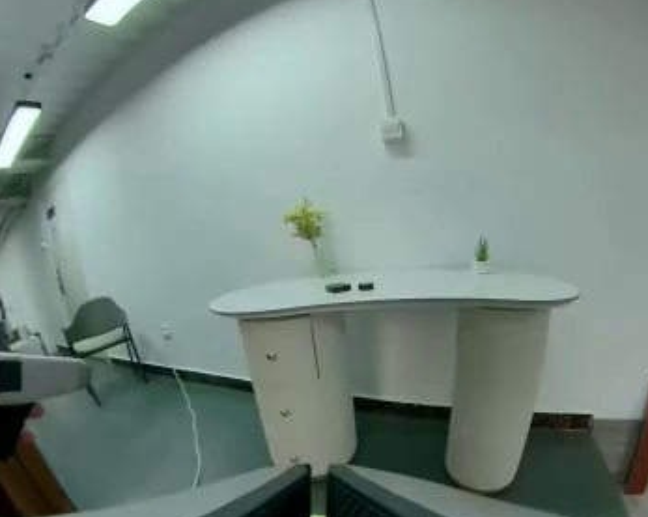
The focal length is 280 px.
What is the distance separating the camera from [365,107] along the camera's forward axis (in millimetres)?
1203

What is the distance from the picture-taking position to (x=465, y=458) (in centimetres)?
76.1

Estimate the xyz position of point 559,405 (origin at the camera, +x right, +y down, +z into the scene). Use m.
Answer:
(1.103, 0.620, 0.958)

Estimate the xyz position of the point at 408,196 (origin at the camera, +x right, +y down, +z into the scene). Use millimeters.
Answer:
(348, -264, 1177)

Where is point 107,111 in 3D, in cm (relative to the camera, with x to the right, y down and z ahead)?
(-170.6, -127.6, 191.4)

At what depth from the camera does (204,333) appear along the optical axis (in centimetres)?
174.3

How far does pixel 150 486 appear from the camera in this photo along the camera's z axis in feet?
2.90

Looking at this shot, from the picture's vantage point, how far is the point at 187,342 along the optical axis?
1827 mm

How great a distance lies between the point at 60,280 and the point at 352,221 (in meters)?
3.58

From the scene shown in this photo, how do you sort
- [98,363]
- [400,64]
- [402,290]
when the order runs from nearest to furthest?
[402,290] → [400,64] → [98,363]

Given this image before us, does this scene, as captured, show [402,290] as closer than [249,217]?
Yes

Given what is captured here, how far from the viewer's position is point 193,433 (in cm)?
126.9

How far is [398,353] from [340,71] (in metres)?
1.33

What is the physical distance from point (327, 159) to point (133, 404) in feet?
6.70

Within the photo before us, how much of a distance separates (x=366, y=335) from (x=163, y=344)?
5.322ft

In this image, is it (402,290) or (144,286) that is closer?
(402,290)

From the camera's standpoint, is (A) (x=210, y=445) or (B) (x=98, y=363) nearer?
(A) (x=210, y=445)

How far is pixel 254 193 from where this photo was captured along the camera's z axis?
145.7 centimetres

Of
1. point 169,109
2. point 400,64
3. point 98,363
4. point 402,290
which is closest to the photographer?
point 402,290

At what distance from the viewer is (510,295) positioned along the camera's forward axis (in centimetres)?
63.6

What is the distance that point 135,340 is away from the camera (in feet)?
6.95

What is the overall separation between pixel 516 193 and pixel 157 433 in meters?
2.14

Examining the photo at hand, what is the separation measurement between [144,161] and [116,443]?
5.979 ft
